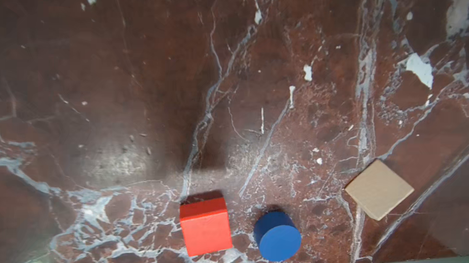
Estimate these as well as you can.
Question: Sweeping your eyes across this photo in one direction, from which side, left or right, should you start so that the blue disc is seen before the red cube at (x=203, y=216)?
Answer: right

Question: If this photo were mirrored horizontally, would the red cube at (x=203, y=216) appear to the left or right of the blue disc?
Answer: right

